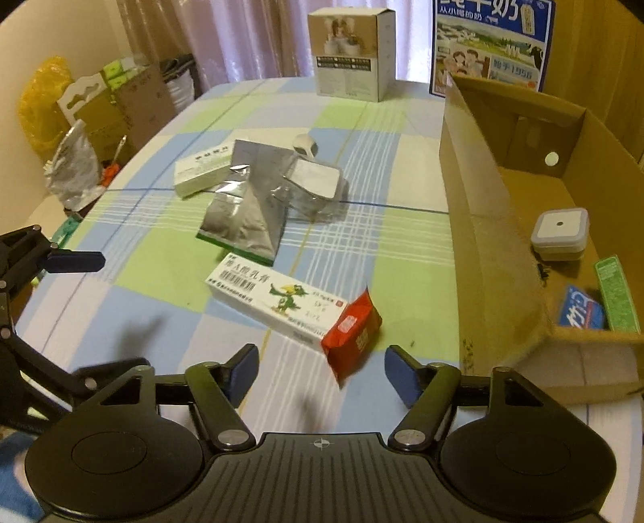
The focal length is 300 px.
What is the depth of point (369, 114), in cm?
46.5
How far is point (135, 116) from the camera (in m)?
0.932
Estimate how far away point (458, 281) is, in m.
0.252
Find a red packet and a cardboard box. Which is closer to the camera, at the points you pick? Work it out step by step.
Red packet: at (347, 342), depth: about 20.2 cm
Cardboard box: at (352, 40), depth: about 40.3 cm
Depths: 20.2 < 40.3
Closer: red packet
